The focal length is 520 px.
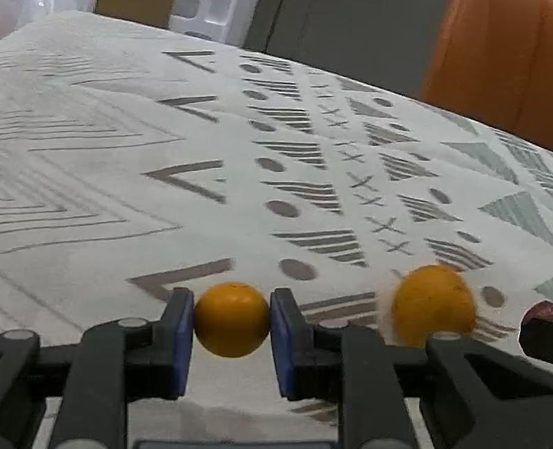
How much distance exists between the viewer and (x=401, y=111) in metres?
0.453

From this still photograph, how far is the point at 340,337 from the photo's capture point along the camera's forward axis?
0.351 ft

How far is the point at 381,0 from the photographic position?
5.110 ft

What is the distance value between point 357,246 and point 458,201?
12.3 centimetres

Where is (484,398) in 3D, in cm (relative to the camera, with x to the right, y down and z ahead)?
(3.3, 2.8, 7.4)

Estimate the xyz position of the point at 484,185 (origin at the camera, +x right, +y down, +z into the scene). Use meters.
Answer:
(0.167, -0.029, 0.393)

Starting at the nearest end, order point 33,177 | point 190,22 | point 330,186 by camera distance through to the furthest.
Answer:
point 33,177 → point 330,186 → point 190,22

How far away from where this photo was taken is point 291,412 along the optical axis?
0.189 m

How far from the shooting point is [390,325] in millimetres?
233

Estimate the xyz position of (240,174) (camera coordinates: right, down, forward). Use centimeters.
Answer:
(-2.0, -2.8, 29.4)

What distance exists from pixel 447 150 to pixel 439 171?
0.045m

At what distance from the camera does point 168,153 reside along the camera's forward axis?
287 mm

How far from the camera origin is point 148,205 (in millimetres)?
247

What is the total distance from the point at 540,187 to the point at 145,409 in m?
0.392

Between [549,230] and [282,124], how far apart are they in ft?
0.738

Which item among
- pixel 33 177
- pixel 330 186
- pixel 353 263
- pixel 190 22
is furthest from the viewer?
pixel 190 22

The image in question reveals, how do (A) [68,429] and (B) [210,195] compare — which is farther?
(B) [210,195]

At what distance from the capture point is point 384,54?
5.498ft

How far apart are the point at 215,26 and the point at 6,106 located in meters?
1.406

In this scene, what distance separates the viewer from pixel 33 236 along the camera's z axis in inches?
8.05

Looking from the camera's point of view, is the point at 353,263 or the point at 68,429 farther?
the point at 353,263

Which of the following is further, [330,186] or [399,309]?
[330,186]

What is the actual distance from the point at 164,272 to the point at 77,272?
1.44 inches
